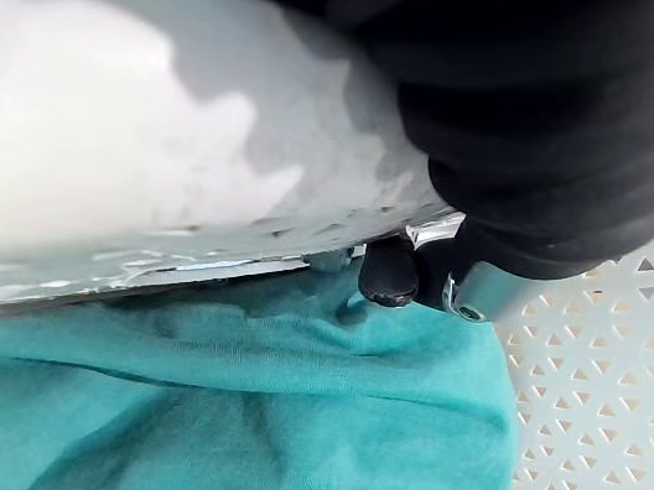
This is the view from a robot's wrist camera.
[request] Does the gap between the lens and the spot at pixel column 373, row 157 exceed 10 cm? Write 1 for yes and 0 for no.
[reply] 0
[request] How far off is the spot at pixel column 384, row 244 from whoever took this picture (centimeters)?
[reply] ~10.6 cm
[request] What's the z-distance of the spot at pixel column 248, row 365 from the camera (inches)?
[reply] ~4.1 in
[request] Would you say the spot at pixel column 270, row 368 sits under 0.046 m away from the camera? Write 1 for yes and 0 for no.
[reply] 0
